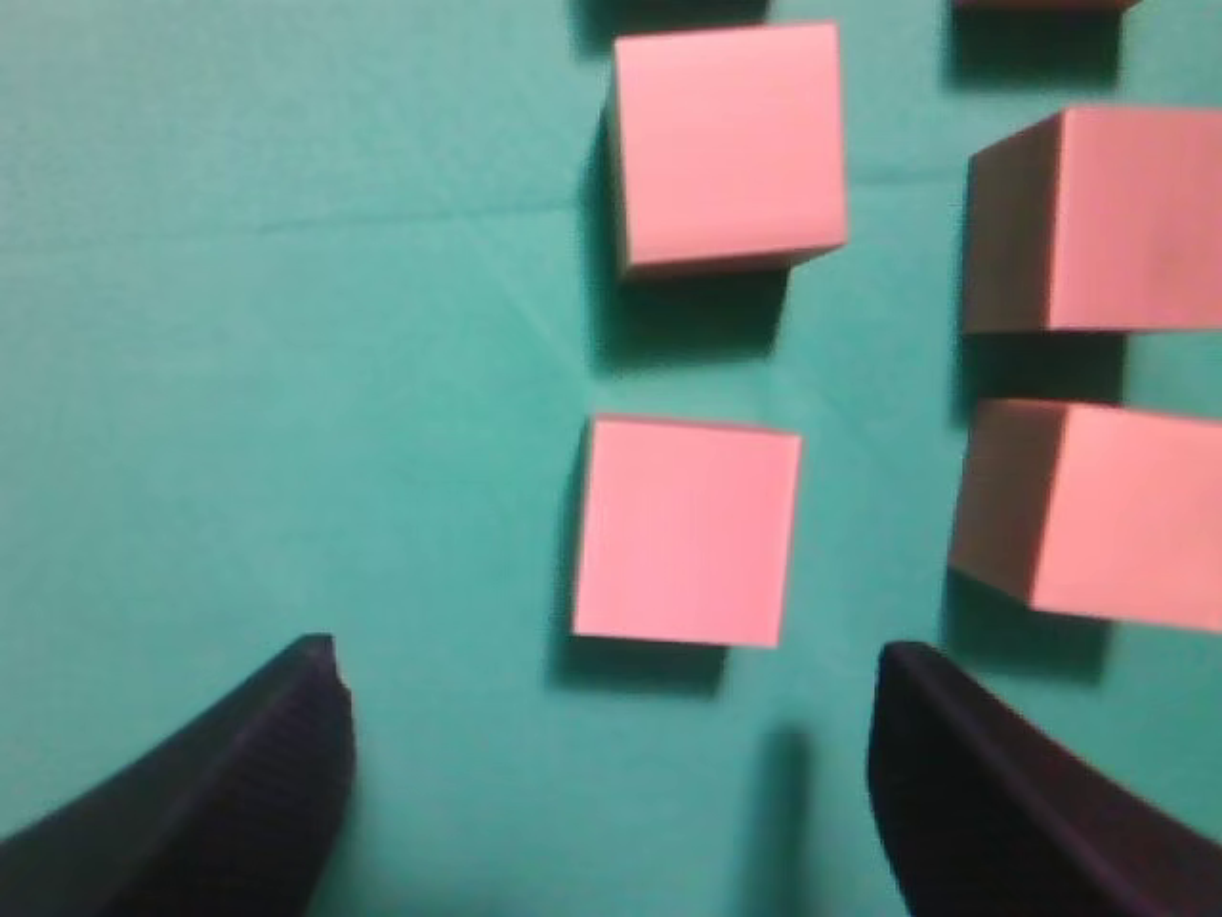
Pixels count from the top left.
How wide is the cubes where the fingers would close on it, in cm?
3.1
Find the distance between the cubes and the camera. Use cm.
13.7
